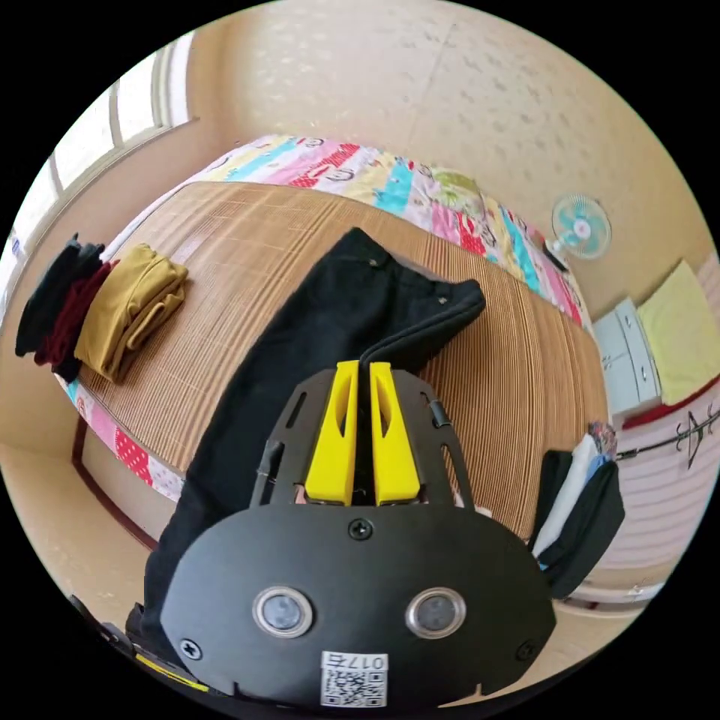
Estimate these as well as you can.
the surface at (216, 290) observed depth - 36.5 cm
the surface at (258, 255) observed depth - 41.2 cm
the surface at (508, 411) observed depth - 40.3 cm
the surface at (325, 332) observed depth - 35.6 cm
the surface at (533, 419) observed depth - 41.0 cm
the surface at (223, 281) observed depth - 37.5 cm
